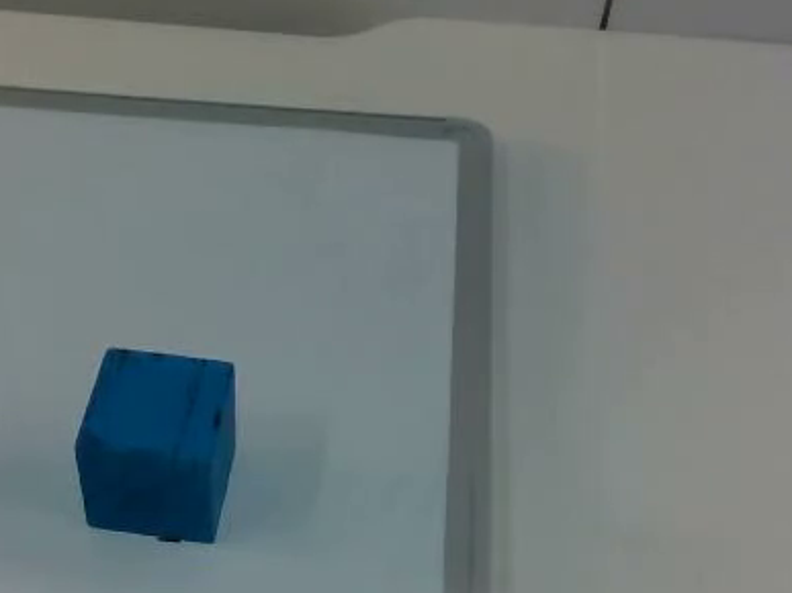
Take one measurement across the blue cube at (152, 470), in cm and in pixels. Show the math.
Actual size ≈ 6.8 cm
Edges: (144, 535), (167, 354)
Size in pixels = √((167 − 144)² + (535 − 354)²) = 182 px
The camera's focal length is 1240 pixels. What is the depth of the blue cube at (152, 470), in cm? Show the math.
Depth = focal length × actual size ÷ size in pixels = 1240 × 6.8 ÷ 182 = 46.3 cm
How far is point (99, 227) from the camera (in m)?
0.586
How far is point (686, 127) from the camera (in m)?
0.643
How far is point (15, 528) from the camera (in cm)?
47.1
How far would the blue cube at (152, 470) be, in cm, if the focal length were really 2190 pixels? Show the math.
Depth = focal length × actual size ÷ size in pixels = 2190 × 6.8 ÷ 182 = 81.8 cm
